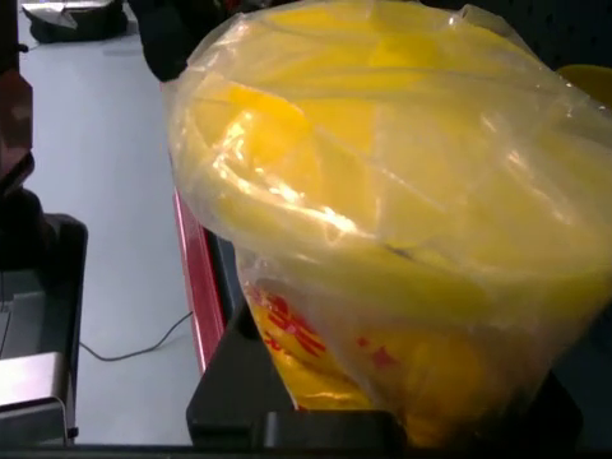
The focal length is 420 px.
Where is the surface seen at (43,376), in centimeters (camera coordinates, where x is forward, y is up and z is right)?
(40.1, -13.9, -24.6)

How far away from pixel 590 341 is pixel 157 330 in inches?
44.26

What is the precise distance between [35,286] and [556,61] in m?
0.560

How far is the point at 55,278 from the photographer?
472 millimetres

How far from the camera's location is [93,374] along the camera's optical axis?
3.773 feet

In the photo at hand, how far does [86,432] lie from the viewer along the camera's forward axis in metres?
1.058

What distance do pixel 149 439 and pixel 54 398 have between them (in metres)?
0.766

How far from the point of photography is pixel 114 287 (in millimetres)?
1321

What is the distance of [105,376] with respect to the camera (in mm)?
1147

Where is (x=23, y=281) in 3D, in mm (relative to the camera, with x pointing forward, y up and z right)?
(459, -56, -303)

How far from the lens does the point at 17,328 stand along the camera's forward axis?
1.412 feet

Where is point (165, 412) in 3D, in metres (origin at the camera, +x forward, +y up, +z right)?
(1.085, -0.470, -0.361)

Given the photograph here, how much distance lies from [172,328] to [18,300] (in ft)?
2.672

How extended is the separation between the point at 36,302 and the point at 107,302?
903 mm

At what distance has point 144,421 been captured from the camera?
3.513 ft

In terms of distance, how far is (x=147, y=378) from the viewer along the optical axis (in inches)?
45.04

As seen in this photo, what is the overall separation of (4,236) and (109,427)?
2.660 feet

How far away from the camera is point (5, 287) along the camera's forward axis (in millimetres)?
453
